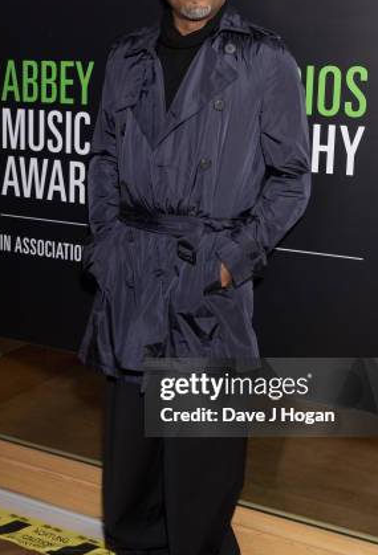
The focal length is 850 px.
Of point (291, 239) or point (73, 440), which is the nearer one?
point (291, 239)

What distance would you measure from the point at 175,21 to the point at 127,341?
0.83 meters

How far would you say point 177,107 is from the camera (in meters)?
2.06

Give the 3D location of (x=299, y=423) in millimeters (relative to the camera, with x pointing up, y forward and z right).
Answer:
(-537, 3118, 406)

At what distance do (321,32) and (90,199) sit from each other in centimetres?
76

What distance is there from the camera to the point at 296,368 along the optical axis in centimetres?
242

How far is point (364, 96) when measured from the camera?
2195 millimetres

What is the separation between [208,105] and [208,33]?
20 cm

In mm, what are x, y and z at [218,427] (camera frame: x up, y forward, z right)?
(-397, 2249, 78)

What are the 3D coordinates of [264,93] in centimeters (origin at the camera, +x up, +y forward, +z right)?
(46, 209, 19)

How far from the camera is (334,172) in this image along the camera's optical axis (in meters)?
2.27

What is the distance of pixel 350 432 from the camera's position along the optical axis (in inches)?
129

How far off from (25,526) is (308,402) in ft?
3.59

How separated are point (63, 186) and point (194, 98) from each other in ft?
2.47

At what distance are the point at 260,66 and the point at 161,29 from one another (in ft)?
1.00

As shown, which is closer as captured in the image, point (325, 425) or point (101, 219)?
point (101, 219)

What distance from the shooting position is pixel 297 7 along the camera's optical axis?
225 cm

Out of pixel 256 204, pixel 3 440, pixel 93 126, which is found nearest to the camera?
pixel 256 204

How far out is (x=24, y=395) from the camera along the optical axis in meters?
3.37

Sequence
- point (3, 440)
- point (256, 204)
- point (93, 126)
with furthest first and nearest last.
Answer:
point (3, 440)
point (93, 126)
point (256, 204)

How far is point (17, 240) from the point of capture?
2.82 m

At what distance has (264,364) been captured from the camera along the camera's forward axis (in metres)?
2.46

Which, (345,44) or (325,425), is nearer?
(345,44)
